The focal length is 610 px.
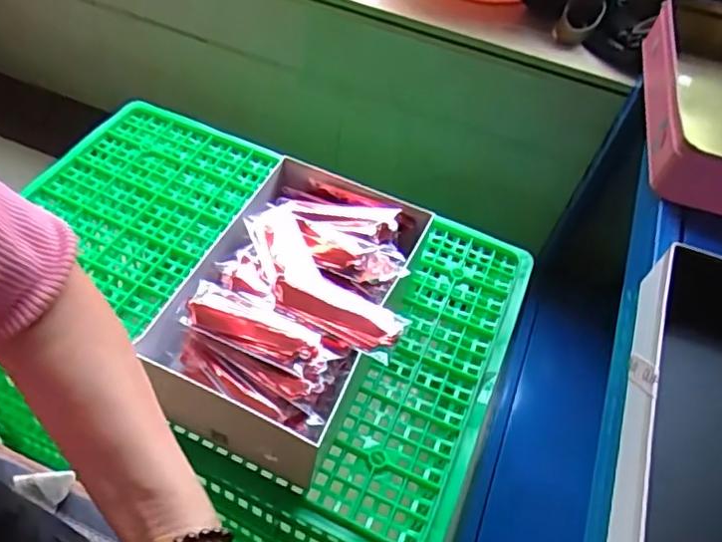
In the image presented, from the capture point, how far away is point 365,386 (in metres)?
0.688

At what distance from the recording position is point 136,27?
51.16 inches

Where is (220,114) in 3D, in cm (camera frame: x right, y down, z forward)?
(-30.3, -33.9, 129.7)

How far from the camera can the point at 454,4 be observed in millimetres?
1127

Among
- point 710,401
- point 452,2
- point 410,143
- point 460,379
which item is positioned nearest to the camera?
point 710,401

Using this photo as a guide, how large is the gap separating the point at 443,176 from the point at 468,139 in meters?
0.128

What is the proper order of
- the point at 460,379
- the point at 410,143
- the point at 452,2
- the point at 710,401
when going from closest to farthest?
the point at 710,401, the point at 460,379, the point at 452,2, the point at 410,143

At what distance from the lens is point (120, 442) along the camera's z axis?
31.6 centimetres

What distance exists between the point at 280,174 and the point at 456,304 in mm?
274

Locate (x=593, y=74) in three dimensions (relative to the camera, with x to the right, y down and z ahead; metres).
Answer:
(0.360, -0.306, 0.966)

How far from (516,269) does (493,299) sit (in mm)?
63

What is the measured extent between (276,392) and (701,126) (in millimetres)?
591

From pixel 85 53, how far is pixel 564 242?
113.5 centimetres

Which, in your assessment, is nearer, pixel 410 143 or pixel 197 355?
pixel 197 355

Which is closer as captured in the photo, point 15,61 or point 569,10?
point 569,10

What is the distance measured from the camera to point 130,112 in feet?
3.070

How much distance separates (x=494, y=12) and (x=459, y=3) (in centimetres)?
6.6

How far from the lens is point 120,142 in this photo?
893 mm

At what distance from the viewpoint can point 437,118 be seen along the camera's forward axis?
4.056 feet

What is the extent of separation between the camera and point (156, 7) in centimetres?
124.5

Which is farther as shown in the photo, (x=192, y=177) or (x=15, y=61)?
(x=15, y=61)

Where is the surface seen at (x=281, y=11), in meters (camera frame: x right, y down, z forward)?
(-0.148, -0.481, 1.121)

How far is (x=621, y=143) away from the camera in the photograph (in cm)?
95.7
